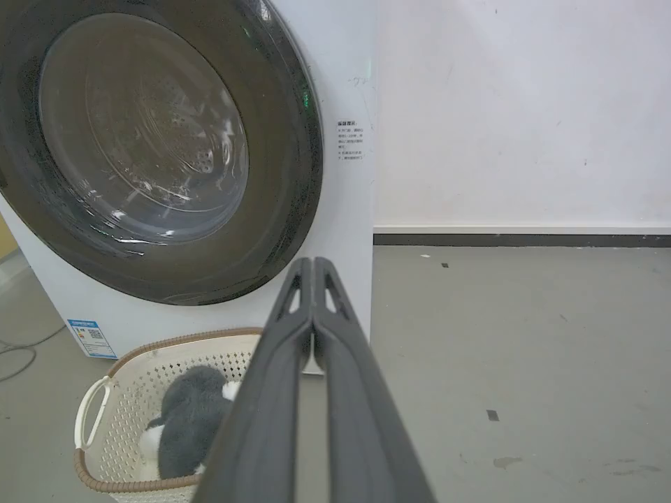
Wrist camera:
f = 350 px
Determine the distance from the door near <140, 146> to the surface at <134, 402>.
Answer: about 418 mm
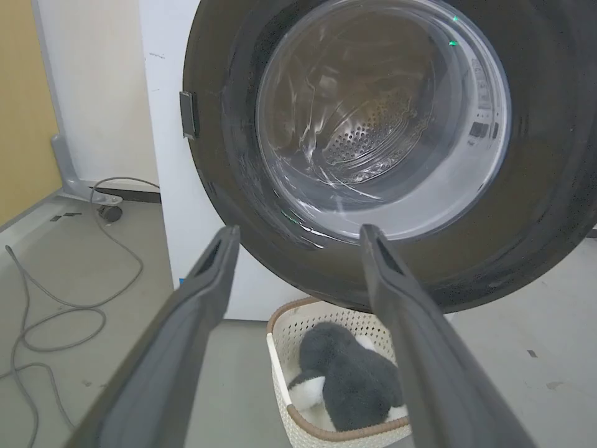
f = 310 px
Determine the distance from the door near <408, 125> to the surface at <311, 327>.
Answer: about 408 mm
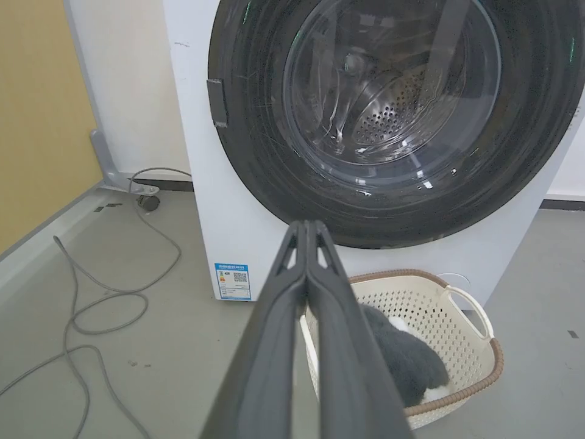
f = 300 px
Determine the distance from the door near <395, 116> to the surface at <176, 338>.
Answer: about 609 mm
